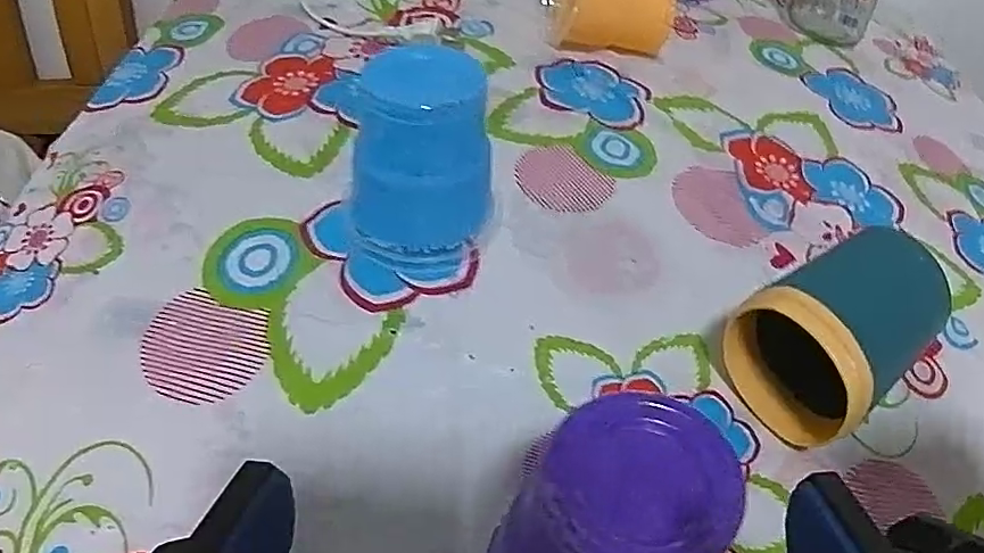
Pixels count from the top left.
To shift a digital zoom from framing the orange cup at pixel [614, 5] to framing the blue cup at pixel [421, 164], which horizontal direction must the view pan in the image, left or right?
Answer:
left
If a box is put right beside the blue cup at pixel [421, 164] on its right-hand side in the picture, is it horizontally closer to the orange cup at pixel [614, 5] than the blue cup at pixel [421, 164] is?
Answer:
yes
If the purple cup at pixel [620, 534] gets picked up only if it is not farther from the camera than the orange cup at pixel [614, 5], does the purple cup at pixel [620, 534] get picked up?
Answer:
yes
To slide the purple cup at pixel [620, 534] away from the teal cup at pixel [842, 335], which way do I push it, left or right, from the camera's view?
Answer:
left
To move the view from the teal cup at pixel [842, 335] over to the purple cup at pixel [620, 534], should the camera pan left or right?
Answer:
left
